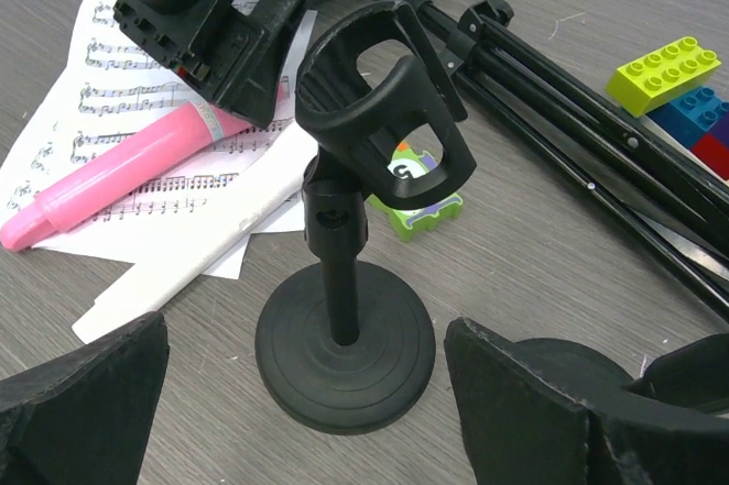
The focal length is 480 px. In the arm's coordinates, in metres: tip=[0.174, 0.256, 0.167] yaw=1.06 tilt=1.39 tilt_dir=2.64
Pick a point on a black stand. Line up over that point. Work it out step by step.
Black stand: pixel (345, 330)
Spot straight below the gripper: (321, 421)
Gap right in the picture ≈ 0.014 m
Gap up in the picture ≈ 0.045 m
Picture right, in the arm's axes = (cos(yaw), sin(yaw)) = (cos(1.06), sin(1.06)) = (0.489, 0.872)
Picture up, in the arm's axes = (-sin(yaw), cos(yaw)) = (-0.872, 0.489)
Move = gap right × picture right + gap up × picture up = 0.014 × (0.489, 0.872) + 0.045 × (-0.872, 0.489) = (-0.032, 0.034) m
Target = tip + move = (0.174, 0.256) + (-0.032, 0.034) = (0.142, 0.290) m
Length of the move = √((-0.032)² + 0.034²) = 0.047 m
Lined up before the move (within 0.02 m)? 0.047 ≥ 0.02, so no
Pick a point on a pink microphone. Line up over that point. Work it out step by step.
Pink microphone: pixel (198, 123)
Spot straight below the gripper: (321, 421)
Gap right in the picture ≈ -0.089 m
Gap up in the picture ≈ 0.212 m
Picture right, in the arm's axes = (cos(yaw), sin(yaw)) = (cos(1.06), sin(1.06)) = (0.489, 0.872)
Picture up, in the arm's axes = (-sin(yaw), cos(yaw)) = (-0.872, 0.489)
Move = gap right × picture right + gap up × picture up = -0.089 × (0.489, 0.872) + 0.212 × (-0.872, 0.489) = (-0.228, 0.026) m
Target = tip + move = (0.174, 0.256) + (-0.228, 0.026) = (-0.054, 0.282) m
Length of the move = √((-0.228)² + 0.026²) = 0.229 m
Lined up before the move (within 0.02 m)? 0.229 ≥ 0.02, so no
